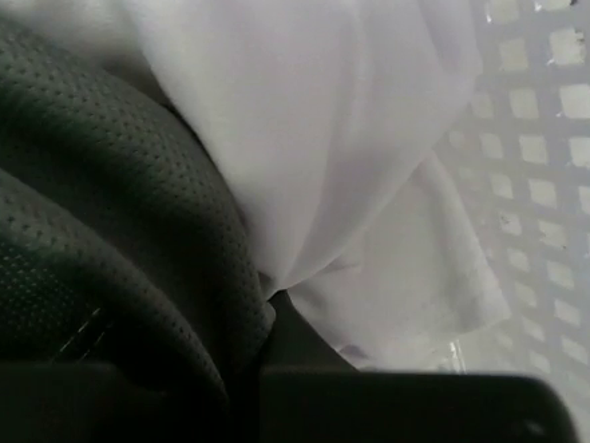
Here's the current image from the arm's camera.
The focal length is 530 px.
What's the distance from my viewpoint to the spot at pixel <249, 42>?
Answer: 9.7 cm
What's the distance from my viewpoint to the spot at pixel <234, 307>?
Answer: 9.4 cm
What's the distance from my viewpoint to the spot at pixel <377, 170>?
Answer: 12.9 cm
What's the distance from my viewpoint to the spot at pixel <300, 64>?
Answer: 10.5 cm
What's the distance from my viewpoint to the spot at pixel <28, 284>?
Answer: 7.2 cm
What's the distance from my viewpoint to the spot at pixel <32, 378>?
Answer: 3.2 cm
